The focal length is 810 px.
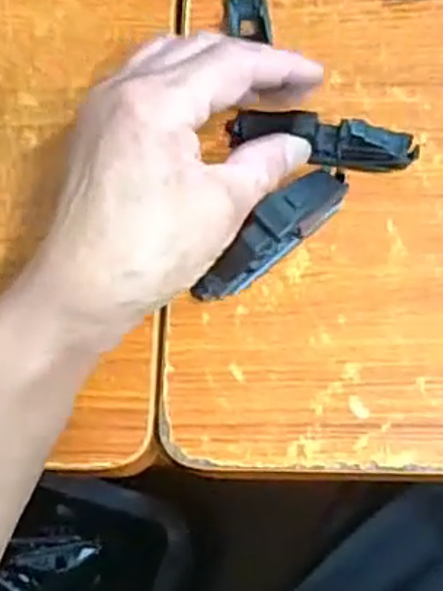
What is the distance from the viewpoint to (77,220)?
30.5 cm

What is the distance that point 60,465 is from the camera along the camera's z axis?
1.075ft

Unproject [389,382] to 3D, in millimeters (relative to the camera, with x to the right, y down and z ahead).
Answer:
(70, 36, 332)

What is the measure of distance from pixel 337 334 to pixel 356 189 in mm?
67

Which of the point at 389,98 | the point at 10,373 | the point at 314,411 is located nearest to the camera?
the point at 10,373

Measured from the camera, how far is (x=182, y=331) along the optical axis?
345 millimetres

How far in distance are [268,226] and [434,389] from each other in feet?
0.32

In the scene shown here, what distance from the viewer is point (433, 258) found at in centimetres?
35.0

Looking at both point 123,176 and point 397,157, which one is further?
point 397,157

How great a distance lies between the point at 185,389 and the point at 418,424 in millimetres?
97

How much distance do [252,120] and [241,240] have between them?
0.07 metres

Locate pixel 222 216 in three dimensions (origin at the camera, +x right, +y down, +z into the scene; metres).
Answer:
(0.001, -0.030, 0.314)

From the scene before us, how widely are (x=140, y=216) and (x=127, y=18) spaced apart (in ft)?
0.49

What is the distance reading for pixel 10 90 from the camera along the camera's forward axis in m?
0.40

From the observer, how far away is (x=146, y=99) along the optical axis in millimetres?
299

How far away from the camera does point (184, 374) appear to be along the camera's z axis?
33.8 centimetres

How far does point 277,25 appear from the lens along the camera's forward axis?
15.37 inches

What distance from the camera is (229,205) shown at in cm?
31.6

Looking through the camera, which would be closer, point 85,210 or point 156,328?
point 85,210

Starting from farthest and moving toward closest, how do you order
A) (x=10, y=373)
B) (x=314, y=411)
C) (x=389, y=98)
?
1. (x=389, y=98)
2. (x=314, y=411)
3. (x=10, y=373)

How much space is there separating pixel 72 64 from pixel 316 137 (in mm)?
127

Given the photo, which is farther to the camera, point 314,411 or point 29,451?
point 314,411

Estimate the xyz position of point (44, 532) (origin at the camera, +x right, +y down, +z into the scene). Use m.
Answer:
(-0.161, 0.217, 0.745)
